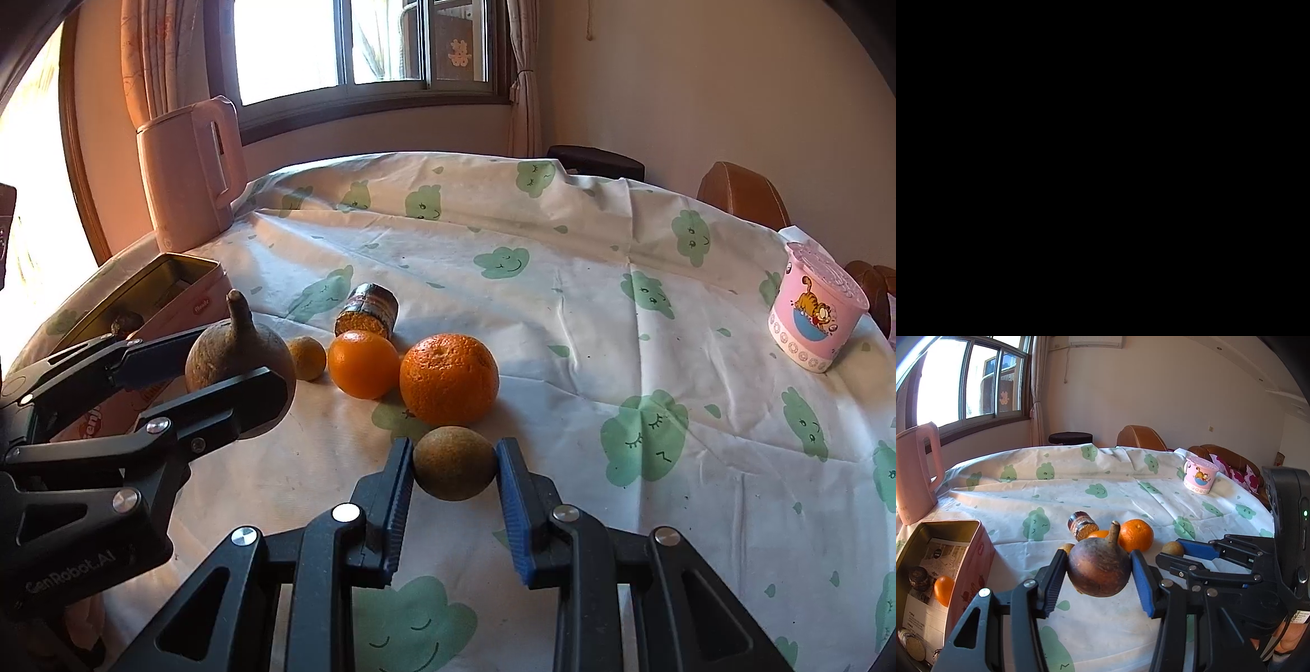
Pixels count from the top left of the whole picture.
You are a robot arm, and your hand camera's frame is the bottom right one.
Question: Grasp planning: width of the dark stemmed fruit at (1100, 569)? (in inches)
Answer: Probably around 1.8 inches.

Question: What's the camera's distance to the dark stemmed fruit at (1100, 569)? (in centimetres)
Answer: The dark stemmed fruit at (1100, 569) sits about 9.7 centimetres away.

